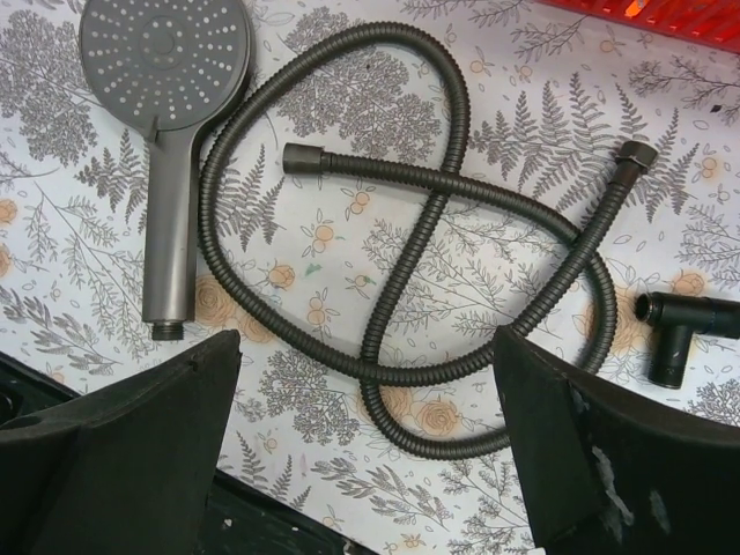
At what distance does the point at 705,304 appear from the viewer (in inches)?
11.57

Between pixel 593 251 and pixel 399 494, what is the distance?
0.722 ft

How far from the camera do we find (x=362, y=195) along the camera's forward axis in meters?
0.323

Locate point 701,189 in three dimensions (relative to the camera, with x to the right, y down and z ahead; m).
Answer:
(0.227, -0.064, 0.308)

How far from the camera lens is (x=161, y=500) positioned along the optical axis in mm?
93

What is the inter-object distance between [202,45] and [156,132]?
65 millimetres

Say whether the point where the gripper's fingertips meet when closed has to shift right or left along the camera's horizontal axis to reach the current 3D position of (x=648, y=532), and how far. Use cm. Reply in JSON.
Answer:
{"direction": "right", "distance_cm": 4.4}

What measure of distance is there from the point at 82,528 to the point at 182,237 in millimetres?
247

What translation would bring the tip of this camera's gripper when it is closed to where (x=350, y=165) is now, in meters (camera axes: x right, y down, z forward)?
(-0.012, -0.097, 0.156)

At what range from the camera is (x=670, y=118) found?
0.306 m

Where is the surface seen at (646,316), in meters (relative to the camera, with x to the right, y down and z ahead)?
(0.183, 0.022, 0.297)

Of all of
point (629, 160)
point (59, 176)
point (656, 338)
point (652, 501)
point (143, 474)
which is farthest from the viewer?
point (59, 176)

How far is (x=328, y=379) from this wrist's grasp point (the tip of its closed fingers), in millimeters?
194

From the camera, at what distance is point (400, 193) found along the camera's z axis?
1.054ft

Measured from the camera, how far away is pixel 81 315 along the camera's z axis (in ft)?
1.126

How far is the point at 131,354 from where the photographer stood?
1.124 feet

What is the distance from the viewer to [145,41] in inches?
11.82

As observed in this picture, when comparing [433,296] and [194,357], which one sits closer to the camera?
[194,357]

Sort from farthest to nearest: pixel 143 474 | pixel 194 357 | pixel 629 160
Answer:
pixel 629 160
pixel 194 357
pixel 143 474

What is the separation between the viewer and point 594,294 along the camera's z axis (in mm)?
317

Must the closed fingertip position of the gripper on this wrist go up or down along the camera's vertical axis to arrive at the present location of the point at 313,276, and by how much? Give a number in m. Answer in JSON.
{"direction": "up", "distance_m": 0.023}

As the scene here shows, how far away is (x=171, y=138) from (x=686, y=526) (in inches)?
12.89

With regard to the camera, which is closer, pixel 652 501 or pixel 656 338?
pixel 652 501

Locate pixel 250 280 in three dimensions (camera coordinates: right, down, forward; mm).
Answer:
(-88, -2, 333)

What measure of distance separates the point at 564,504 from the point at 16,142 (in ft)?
1.378

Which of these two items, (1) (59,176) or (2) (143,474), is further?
(1) (59,176)
